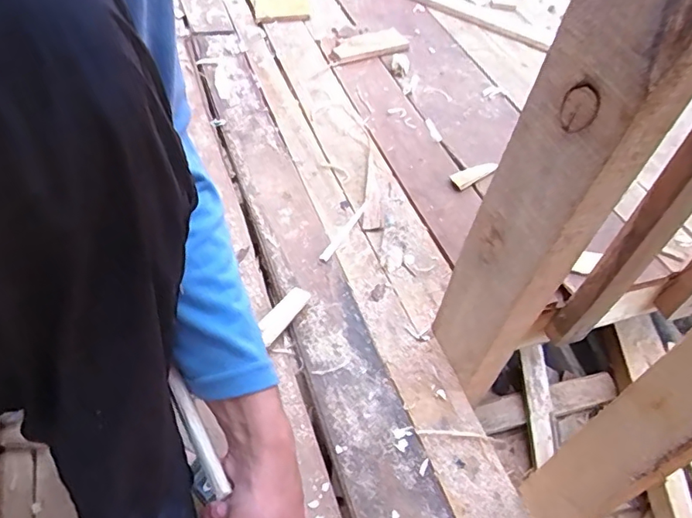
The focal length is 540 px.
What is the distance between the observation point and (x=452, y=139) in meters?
0.931

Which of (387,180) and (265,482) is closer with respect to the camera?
(265,482)

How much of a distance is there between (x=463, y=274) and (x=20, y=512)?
46.3 centimetres

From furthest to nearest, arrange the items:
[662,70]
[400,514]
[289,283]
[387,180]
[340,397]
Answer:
[387,180], [289,283], [340,397], [400,514], [662,70]

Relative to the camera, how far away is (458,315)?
0.581 metres

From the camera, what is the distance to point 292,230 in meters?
0.736

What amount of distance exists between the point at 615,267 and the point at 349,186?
382 mm

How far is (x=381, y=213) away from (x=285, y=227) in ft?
0.466

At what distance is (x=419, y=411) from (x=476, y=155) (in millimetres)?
472

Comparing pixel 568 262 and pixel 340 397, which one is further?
pixel 340 397

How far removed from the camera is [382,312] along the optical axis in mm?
664

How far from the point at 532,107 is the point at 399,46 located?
75.5 centimetres

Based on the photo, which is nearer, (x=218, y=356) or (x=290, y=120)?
(x=218, y=356)

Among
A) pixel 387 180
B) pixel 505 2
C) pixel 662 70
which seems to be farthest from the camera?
pixel 505 2

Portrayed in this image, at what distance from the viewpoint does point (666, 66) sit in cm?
31.1

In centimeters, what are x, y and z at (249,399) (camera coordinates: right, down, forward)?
(-6.3, 9.2, 35.4)

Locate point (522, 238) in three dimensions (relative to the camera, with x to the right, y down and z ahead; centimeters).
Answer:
(14.8, -1.7, 45.0)

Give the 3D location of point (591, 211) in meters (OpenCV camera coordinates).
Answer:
(0.182, -0.035, 0.399)

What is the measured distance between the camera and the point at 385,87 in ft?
3.370

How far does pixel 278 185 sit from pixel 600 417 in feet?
1.764

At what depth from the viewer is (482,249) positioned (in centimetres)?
51.1

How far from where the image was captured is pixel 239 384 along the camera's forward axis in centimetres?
35.5

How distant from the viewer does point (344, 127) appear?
911mm
